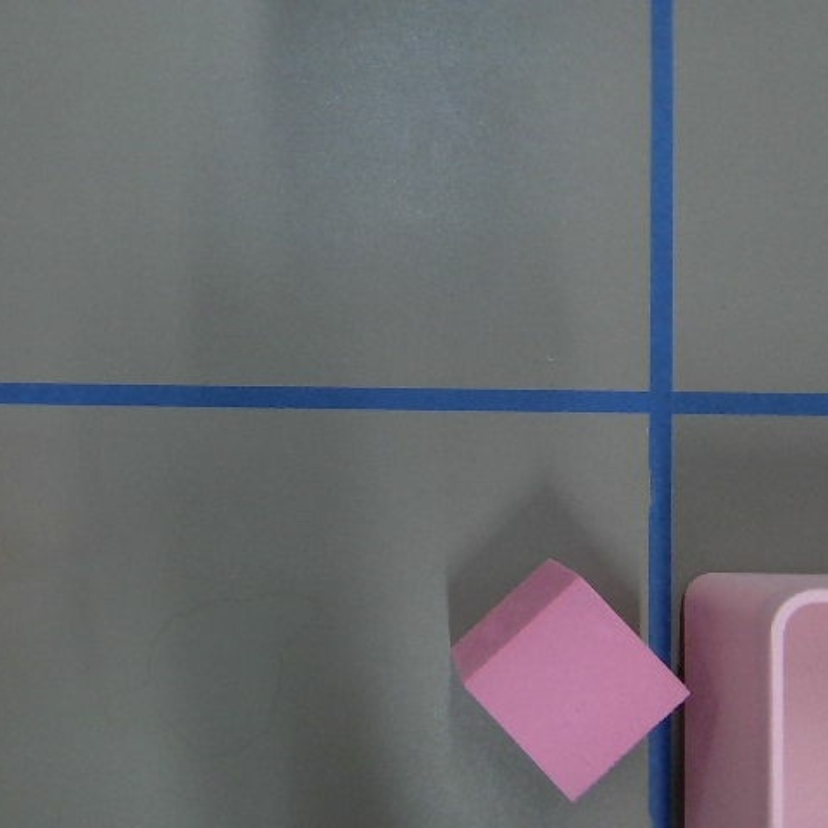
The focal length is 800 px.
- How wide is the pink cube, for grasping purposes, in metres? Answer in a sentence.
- The pink cube measures 0.078 meters across.
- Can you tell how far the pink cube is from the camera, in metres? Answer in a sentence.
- The z-distance from the camera to the pink cube is 0.296 meters.
